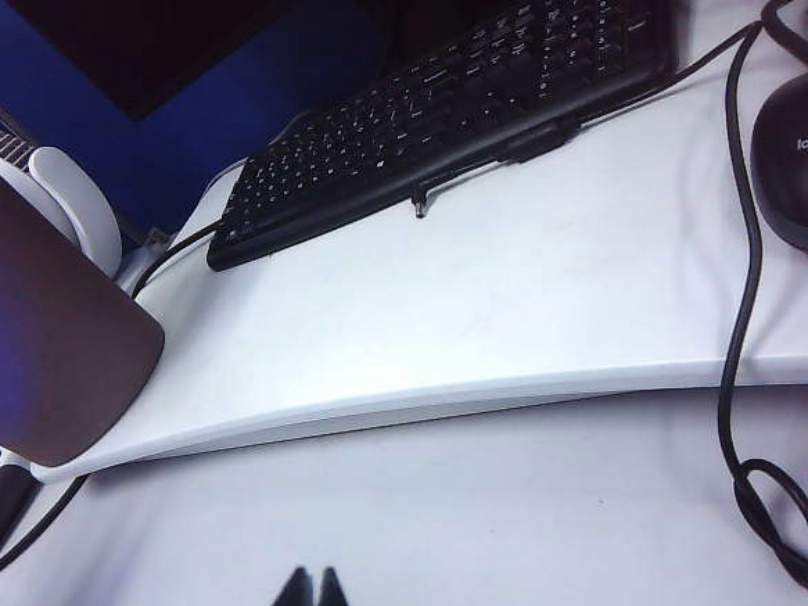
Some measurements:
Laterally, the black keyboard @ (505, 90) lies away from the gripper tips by 9.1cm right.
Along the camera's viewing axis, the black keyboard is 43.3cm out.
